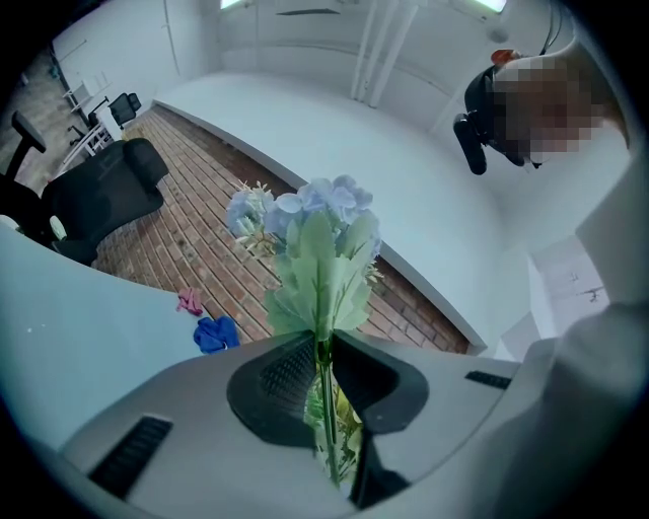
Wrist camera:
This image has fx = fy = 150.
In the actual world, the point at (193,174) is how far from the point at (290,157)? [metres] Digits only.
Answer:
0.658
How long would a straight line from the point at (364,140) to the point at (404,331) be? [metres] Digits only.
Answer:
1.151
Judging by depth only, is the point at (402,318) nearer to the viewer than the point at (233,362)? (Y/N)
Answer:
N
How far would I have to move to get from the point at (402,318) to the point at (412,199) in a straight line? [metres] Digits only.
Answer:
0.608
